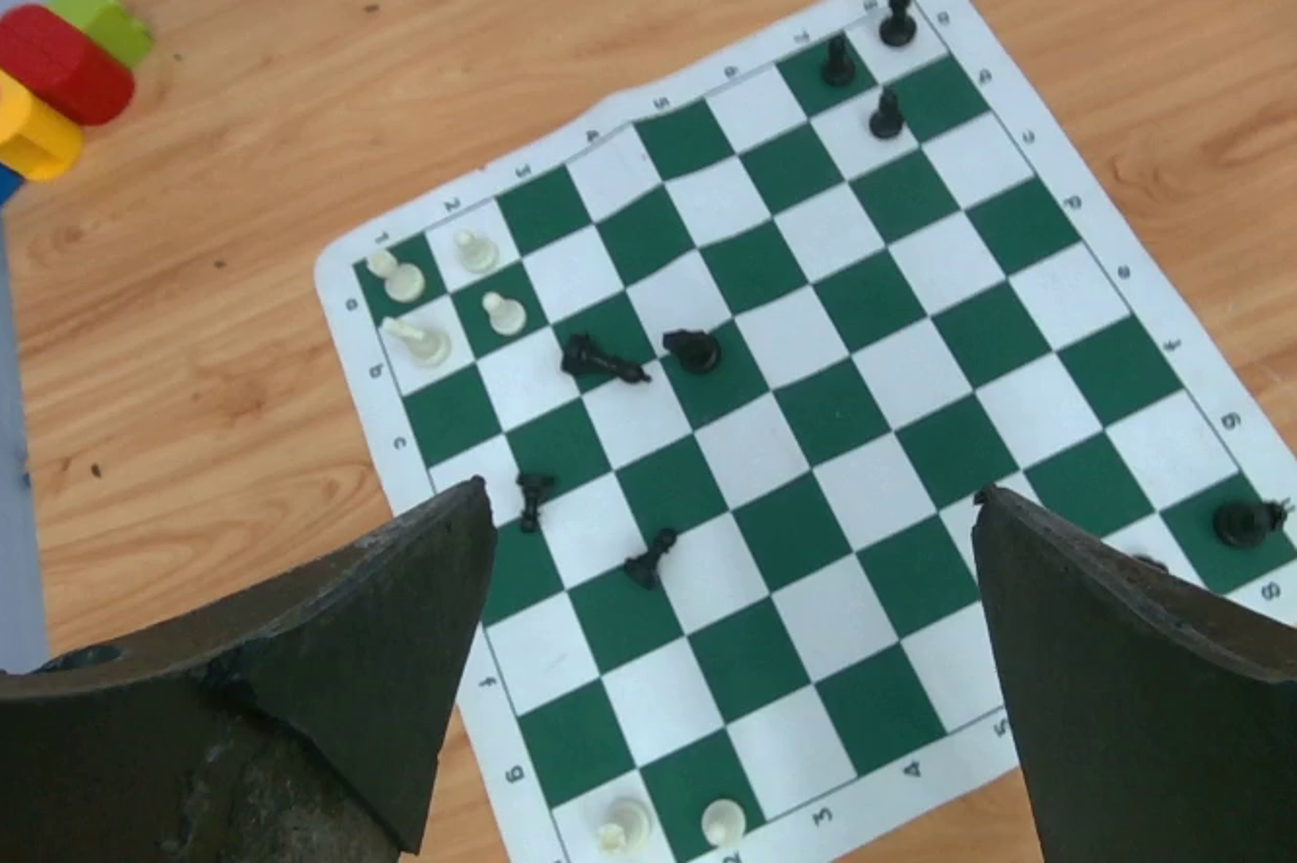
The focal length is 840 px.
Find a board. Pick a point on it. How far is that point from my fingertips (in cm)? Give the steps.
Where the fingertips would meet: pixel (731, 502), depth ≈ 14.9 cm
Board: pixel (922, 284), depth ≈ 35.9 cm
Ahead = object depth - fingertip depth = 35.9 - 14.9 = 21.0 cm
Right of the fingertips ≈ 7.9 cm
Down from the fingertips ≈ -6.8 cm
Straight-line distance = √(ahead² + right² + down²) = √(21.0² + 7.9² + (-6.8)²) = 23.4 cm
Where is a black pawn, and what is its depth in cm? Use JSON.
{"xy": [899, 26], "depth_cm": 38.8}
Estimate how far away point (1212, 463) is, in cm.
32.3
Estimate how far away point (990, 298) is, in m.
0.35
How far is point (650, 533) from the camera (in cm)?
34.2
